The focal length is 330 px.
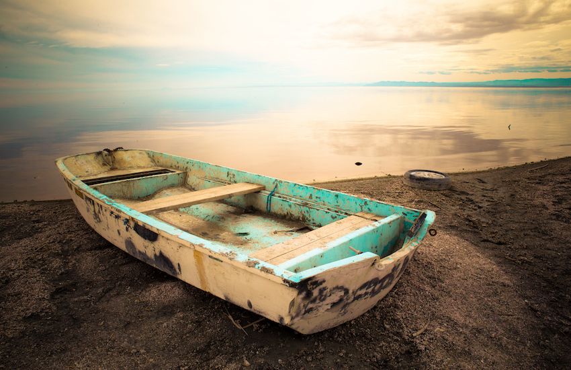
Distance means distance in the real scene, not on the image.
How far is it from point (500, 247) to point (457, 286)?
4.57 feet

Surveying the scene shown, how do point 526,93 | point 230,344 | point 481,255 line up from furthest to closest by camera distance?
point 526,93, point 481,255, point 230,344

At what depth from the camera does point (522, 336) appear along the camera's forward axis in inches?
108

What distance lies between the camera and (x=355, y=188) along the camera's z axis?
7207 millimetres

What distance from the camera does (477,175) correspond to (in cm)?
804

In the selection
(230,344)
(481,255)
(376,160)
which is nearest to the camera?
(230,344)

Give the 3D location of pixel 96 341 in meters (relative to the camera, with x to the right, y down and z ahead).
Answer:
(-1.52, 1.25, 2.66)

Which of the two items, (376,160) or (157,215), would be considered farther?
(376,160)

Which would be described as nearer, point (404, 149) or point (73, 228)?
point (73, 228)

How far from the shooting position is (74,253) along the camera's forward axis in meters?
4.18

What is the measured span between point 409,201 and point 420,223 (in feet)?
10.7

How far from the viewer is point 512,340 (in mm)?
2682

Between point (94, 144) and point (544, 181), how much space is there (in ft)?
45.1

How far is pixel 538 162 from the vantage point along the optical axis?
9055 millimetres

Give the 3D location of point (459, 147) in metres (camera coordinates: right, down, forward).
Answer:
(6.62, -1.42, 12.59)

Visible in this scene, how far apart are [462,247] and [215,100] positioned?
4418 cm

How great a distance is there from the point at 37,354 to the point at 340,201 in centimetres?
302

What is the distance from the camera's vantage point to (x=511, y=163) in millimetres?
9562

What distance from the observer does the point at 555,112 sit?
79.1 feet

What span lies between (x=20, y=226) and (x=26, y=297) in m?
2.42

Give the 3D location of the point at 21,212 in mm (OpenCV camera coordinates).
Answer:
(-4492, 474, 5633)

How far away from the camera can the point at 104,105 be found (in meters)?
28.8

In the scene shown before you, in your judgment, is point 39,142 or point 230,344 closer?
point 230,344
